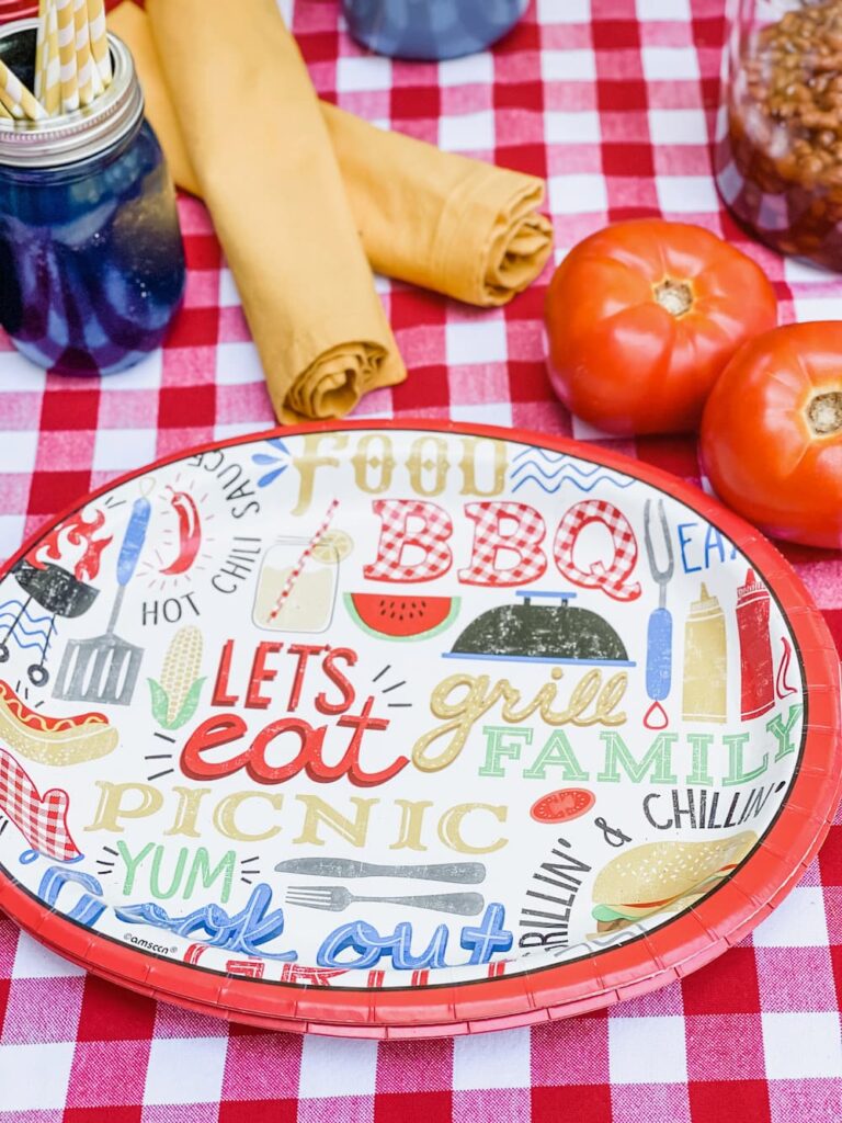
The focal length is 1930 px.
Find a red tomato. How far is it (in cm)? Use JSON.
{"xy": [650, 322], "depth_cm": 73.5}
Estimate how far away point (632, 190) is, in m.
0.87
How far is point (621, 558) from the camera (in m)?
0.73
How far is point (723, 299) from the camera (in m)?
0.74
